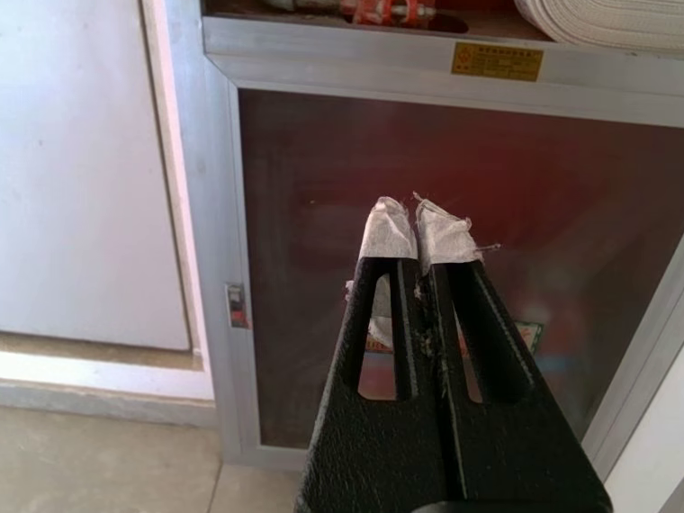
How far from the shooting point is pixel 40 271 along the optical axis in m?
1.139

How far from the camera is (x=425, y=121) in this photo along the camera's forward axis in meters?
0.625

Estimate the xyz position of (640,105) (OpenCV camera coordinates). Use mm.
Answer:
(306, -154, 585)

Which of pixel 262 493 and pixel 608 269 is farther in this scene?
pixel 262 493

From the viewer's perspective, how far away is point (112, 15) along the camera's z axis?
2.661 ft

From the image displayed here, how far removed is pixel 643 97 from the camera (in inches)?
22.80

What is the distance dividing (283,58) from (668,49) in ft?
1.289

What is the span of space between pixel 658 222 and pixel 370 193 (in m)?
0.342

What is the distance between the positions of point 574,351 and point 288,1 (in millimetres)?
600

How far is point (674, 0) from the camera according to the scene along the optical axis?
0.554m

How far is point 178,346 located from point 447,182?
2.545 ft

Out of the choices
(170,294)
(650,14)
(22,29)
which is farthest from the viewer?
(170,294)

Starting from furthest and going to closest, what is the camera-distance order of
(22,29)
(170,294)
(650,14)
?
(170,294) → (22,29) → (650,14)

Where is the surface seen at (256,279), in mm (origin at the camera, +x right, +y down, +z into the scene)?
(-116, 31, 795)

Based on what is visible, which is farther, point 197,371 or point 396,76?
point 197,371

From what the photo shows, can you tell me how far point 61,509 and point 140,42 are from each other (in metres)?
0.912

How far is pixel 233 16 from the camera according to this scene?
59.4 cm

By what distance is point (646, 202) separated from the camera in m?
0.658

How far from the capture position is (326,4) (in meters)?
0.634

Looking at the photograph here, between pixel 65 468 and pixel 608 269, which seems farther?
pixel 65 468

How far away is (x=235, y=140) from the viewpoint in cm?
66.5

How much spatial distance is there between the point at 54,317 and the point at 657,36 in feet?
3.830

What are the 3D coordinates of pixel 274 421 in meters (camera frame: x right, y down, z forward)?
(-0.113, 0.278, 0.997)
